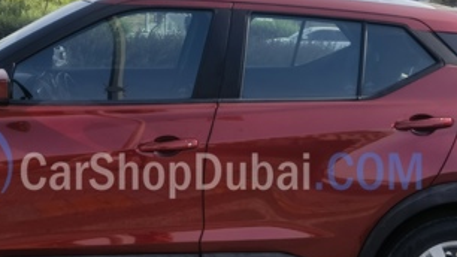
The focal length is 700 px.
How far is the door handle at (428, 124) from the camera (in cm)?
286.3
